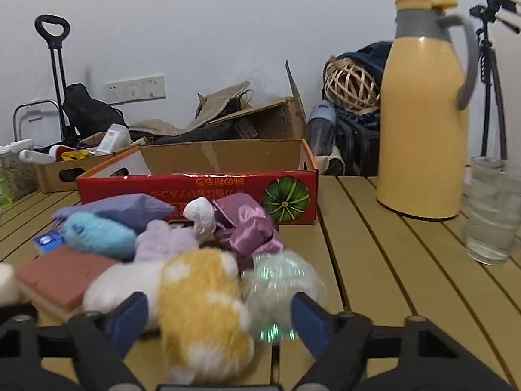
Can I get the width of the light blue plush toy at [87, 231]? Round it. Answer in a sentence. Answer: The breadth of the light blue plush toy at [87, 231] is about 3cm.
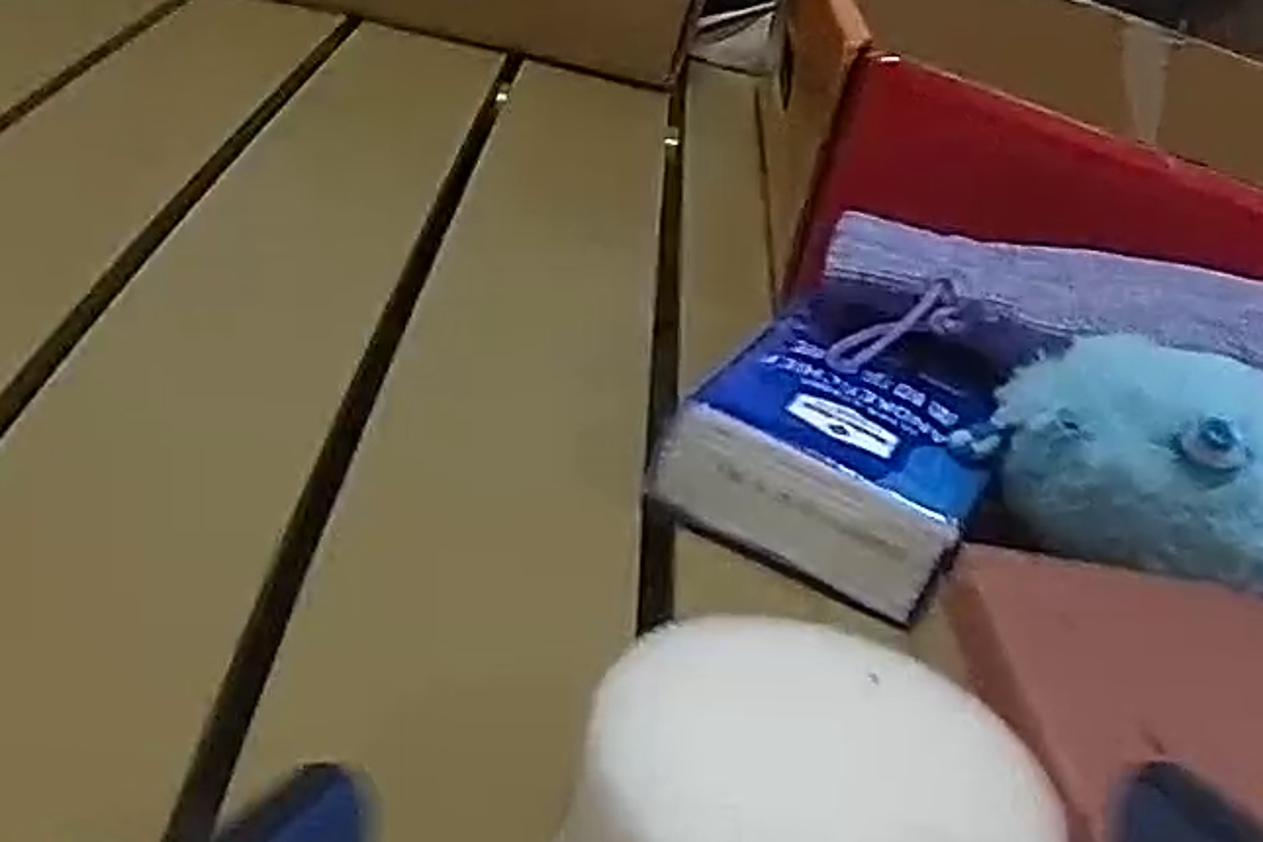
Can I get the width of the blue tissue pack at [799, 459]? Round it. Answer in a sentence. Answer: The breadth of the blue tissue pack at [799, 459] is about 5cm.
